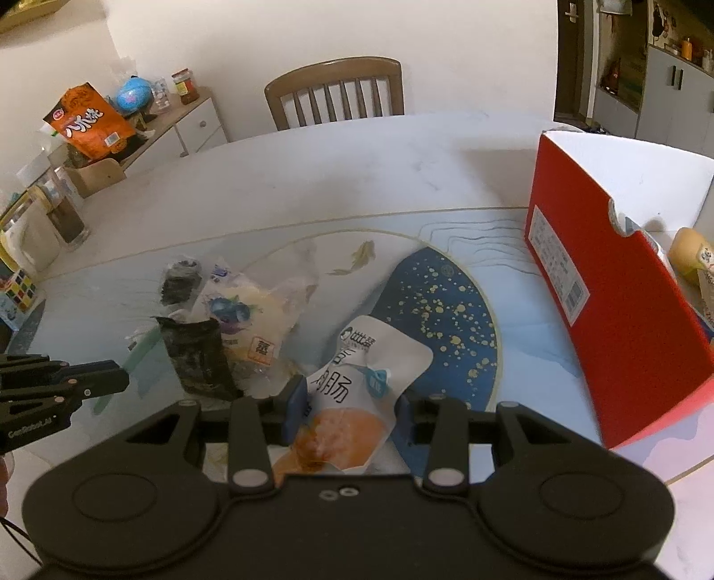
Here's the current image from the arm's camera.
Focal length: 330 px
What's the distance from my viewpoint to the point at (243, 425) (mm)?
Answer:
roughly 77 mm
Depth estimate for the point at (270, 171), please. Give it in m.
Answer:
roughly 0.44 m
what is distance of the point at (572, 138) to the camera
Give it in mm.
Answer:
roughly 195 mm
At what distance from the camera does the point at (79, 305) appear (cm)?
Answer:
roughly 35 cm
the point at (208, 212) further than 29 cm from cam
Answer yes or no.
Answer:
yes
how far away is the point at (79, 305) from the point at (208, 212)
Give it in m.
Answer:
roughly 0.23 m
